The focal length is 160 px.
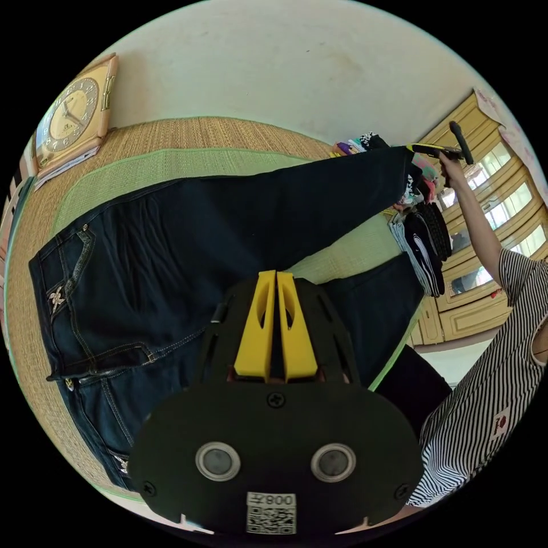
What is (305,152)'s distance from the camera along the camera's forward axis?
0.546m

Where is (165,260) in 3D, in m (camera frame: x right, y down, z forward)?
(-0.168, -0.030, 0.209)

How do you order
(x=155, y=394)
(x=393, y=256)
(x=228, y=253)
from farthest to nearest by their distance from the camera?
1. (x=393, y=256)
2. (x=228, y=253)
3. (x=155, y=394)

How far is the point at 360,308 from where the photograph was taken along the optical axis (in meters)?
0.337

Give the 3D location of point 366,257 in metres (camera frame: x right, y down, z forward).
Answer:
(0.271, -0.065, 0.433)

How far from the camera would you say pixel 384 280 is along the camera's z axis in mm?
422

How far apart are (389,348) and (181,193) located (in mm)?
602

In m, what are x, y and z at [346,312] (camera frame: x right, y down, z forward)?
(0.148, 0.069, 0.315)

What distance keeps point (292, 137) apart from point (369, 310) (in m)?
0.772

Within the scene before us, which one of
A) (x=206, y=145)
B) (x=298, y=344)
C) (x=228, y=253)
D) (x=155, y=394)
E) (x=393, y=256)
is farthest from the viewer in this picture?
(x=393, y=256)

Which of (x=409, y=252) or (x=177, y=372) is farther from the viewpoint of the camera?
(x=409, y=252)

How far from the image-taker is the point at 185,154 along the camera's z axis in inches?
11.90

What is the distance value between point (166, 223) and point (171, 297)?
0.126m

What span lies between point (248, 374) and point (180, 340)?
0.160m

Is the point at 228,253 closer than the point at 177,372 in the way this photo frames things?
No

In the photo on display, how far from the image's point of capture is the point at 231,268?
9.65 inches

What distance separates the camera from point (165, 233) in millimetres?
218

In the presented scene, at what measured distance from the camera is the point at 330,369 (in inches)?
2.40

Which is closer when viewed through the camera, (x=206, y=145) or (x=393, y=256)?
(x=206, y=145)

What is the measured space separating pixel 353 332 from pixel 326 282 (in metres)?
0.120

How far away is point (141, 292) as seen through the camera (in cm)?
18.1

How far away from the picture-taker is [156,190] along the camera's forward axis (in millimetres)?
226

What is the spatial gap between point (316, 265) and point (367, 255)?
0.224m
